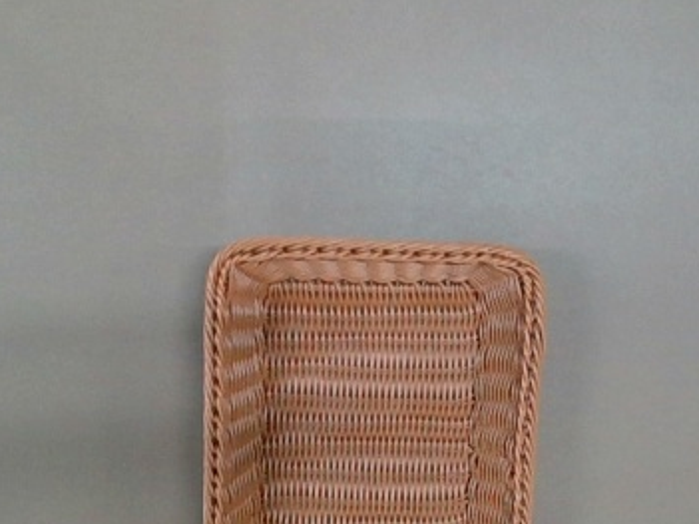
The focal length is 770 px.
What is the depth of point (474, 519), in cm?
63.6
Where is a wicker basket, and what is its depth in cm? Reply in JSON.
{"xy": [371, 365], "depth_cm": 61.8}
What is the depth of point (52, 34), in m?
0.574
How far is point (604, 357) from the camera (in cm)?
63.0
